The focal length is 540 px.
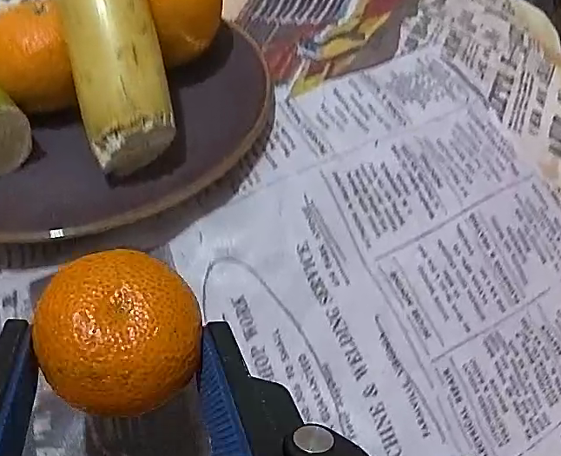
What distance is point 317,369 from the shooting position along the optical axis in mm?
176

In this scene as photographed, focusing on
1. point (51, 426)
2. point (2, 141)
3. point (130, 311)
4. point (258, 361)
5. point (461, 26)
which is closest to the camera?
point (130, 311)

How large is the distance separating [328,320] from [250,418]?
0.100 m

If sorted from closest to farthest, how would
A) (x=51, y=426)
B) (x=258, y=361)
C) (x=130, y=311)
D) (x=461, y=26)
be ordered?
(x=130, y=311)
(x=51, y=426)
(x=258, y=361)
(x=461, y=26)

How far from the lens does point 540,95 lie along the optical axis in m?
0.262

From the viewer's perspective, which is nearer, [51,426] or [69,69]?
[51,426]

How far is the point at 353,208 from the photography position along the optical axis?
21.5cm

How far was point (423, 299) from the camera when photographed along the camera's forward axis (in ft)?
0.635

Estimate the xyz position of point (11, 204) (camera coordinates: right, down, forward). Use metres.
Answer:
(-0.107, -0.009, 0.197)

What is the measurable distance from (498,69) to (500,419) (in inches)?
7.24

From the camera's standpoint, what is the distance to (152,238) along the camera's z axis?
0.200m

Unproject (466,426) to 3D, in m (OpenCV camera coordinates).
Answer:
(0.066, 0.064, 0.165)

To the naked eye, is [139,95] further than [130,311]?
Yes

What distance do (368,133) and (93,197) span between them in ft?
0.401

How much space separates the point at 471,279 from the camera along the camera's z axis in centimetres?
20.0

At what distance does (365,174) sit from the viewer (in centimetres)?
22.3

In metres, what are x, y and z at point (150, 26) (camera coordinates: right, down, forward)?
(-0.048, -0.080, 0.198)

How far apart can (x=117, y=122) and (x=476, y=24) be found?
23.2cm

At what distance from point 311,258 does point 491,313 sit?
0.074 meters

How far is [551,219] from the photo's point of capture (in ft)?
0.715

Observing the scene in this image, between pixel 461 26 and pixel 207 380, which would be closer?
pixel 207 380

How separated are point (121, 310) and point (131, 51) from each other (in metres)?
0.123

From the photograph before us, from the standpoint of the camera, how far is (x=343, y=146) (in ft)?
0.754
